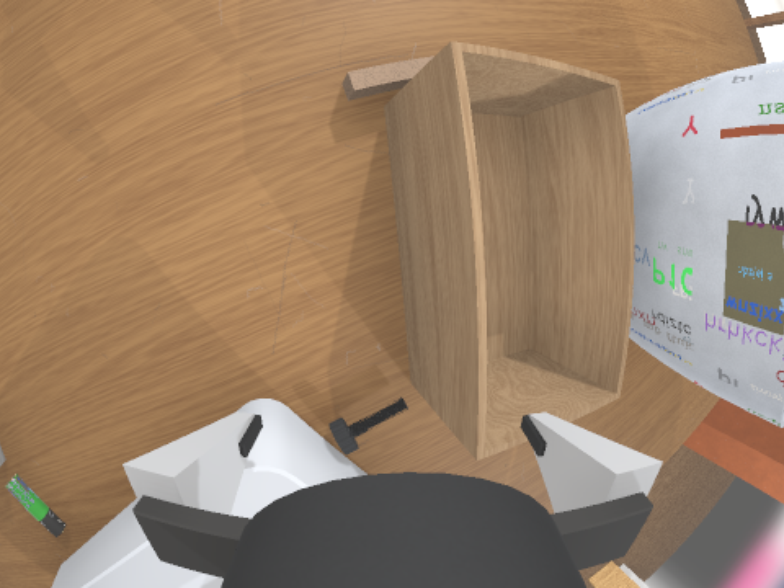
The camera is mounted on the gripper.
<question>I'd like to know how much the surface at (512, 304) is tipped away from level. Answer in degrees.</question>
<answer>0°</answer>
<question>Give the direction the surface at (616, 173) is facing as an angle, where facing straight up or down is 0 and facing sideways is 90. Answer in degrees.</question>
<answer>90°</answer>
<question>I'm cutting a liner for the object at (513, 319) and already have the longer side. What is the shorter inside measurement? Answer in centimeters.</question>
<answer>7.5 cm</answer>
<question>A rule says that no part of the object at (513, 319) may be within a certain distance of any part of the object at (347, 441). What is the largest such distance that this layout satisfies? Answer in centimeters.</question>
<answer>0.8 cm</answer>
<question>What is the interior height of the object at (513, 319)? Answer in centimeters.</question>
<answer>7.1 cm</answer>
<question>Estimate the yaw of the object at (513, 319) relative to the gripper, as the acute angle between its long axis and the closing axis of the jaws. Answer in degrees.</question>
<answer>83°</answer>
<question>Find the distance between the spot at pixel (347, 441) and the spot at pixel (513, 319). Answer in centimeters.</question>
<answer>11.5 cm</answer>
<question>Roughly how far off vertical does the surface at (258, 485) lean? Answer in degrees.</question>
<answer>90°</answer>
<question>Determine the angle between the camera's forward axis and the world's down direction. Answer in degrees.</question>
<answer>21°</answer>
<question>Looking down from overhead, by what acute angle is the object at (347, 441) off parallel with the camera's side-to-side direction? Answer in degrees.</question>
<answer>25°</answer>
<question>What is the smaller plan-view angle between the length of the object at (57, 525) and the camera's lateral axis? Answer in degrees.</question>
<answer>60°</answer>
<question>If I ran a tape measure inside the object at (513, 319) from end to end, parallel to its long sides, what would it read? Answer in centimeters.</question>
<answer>13.7 cm</answer>
